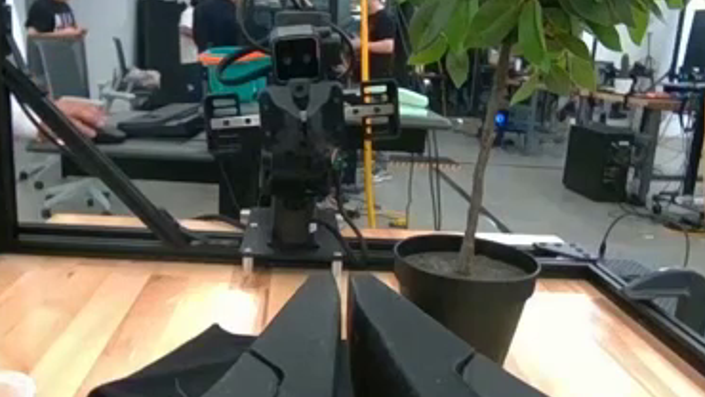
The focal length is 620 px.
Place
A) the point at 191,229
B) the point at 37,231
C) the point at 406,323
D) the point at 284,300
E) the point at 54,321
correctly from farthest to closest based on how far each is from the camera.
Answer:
1. the point at 191,229
2. the point at 37,231
3. the point at 284,300
4. the point at 54,321
5. the point at 406,323

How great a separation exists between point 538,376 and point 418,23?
12.35 inches

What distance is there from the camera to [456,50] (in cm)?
42.3

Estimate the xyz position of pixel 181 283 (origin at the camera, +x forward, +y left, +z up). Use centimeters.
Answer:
(67.6, 19.0, -9.4)

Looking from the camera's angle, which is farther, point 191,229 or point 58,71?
point 58,71

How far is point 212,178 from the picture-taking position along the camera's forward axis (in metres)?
1.119

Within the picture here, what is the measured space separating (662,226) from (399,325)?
484.2 centimetres

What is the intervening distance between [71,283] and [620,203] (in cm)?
505.1

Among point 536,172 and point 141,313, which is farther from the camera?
point 536,172

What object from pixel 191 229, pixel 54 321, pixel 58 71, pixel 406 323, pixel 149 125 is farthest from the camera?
pixel 58 71

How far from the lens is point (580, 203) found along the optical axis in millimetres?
5013

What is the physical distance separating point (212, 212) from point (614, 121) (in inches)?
203.80

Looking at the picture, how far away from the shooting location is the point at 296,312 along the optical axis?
87 millimetres

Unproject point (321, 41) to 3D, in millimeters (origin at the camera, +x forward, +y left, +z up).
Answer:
(604, 32, 153)

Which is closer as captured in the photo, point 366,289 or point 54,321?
point 366,289

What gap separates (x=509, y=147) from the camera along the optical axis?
648.5cm

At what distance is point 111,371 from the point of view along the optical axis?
1.592 ft

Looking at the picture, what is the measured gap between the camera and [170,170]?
1109 mm

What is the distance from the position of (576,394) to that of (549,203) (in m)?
4.594

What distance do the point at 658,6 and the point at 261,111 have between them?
1.065ft

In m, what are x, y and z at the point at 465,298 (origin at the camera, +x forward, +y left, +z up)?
(0.486, -0.085, -0.076)

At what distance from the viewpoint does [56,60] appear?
3543 millimetres

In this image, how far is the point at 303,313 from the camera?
8.7cm
